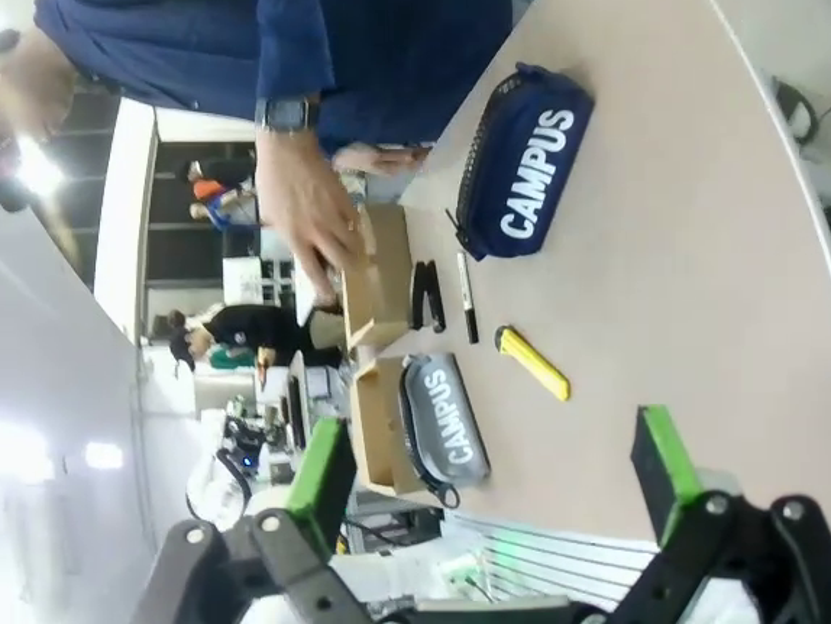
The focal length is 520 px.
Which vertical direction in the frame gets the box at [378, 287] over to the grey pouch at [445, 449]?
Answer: down
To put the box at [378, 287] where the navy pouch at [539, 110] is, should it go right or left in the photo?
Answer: right
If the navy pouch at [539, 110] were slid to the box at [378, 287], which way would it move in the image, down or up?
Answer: down
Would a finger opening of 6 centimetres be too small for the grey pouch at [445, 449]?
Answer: yes
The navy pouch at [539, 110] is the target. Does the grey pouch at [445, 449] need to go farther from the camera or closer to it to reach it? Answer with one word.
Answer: closer
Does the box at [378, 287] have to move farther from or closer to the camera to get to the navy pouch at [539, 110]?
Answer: closer
